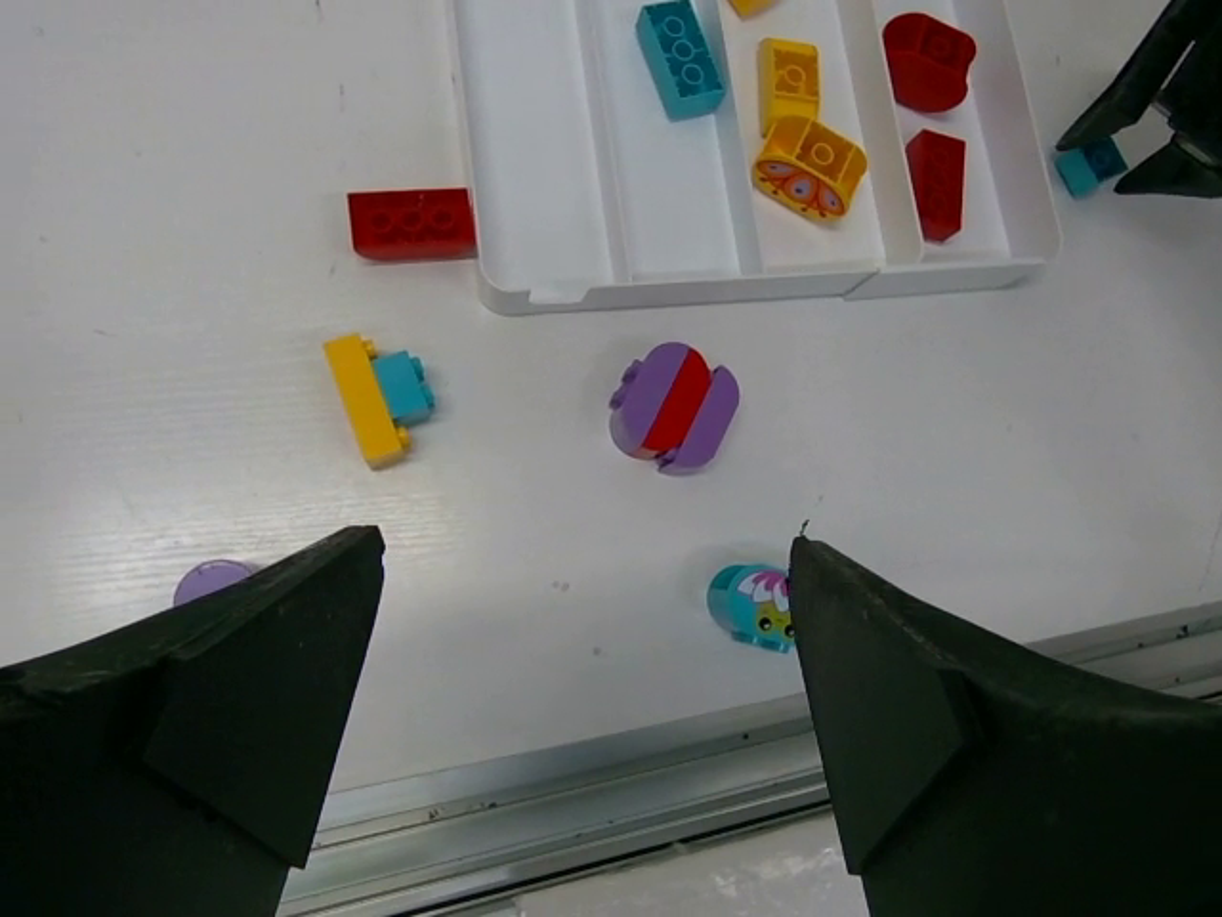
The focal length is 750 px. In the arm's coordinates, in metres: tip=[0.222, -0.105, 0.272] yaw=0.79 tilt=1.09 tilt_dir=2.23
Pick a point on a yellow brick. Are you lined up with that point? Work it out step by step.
Yellow brick: pixel (384, 440)
Where the gripper would land, going straight down: (484, 585)
Error right in the image ≈ -0.053 m
Error up in the image ≈ 0.069 m
Image right, in the arm's axes = (cos(yaw), sin(yaw)) = (cos(0.79), sin(0.79)) = (0.704, 0.710)
Image up, in the arm's axes = (-sin(yaw), cos(yaw)) = (-0.710, 0.704)
Move = error right * image right + error up * image up = -0.053 * (0.704, 0.710) + 0.069 * (-0.710, 0.704) = (-0.086, 0.011) m
New position = tip + move = (0.222, -0.105) + (-0.086, 0.011) = (0.136, -0.094) m
Length of the move = sqrt((-0.086)^2 + 0.011^2) = 0.087 m
Lined up (within 0.02 m)? 0.087 >= 0.02, so no
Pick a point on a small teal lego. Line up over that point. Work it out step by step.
Small teal lego: pixel (676, 48)
Where the gripper would land, going straight down: (484, 585)
Error right in the image ≈ 0.101 m
Error up in the image ≈ 0.320 m
Image right, in the arm's axes = (cos(yaw), sin(yaw)) = (cos(0.79), sin(0.79)) = (0.704, 0.710)
Image up, in the arm's axes = (-sin(yaw), cos(yaw)) = (-0.710, 0.704)
Move = error right * image right + error up * image up = 0.101 * (0.704, 0.710) + 0.320 * (-0.710, 0.704) = (-0.156, 0.297) m
New position = tip + move = (0.222, -0.105) + (-0.156, 0.297) = (0.066, 0.192) m
Length of the move = sqrt((-0.156)^2 + 0.297^2) = 0.335 m
Already lined up (within 0.02 m)? 0.335 >= 0.02, so no
